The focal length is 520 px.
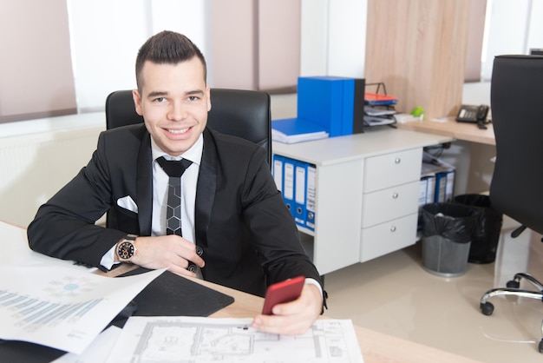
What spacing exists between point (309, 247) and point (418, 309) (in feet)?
2.16

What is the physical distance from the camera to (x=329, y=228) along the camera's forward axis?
97.3 inches

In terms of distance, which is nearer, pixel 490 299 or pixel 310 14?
pixel 490 299

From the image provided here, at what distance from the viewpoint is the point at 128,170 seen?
4.65ft

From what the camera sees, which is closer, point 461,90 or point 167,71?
point 167,71

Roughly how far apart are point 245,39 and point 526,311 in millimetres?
2155

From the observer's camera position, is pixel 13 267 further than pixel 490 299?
No

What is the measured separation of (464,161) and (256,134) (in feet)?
6.94

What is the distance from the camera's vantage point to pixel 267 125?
5.17ft

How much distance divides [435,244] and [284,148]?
99cm

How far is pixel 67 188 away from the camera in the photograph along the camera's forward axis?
1.40 m

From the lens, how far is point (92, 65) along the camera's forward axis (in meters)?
2.59

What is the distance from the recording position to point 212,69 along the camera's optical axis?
3.09m

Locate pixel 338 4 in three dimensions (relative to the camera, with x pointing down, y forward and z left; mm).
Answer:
(-1240, 3648, -472)

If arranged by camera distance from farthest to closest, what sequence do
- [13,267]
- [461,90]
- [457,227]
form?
[461,90], [457,227], [13,267]

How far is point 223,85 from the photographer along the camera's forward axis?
3137mm

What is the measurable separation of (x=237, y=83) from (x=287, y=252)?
216cm

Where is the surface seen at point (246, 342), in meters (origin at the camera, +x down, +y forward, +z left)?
(0.27, 0.87, 0.04)

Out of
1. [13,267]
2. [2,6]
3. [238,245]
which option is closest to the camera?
[13,267]

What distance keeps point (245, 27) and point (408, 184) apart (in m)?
1.38

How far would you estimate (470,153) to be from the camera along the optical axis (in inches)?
128

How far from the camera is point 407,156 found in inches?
104

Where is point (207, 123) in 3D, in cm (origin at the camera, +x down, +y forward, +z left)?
(-17, 155, 19)
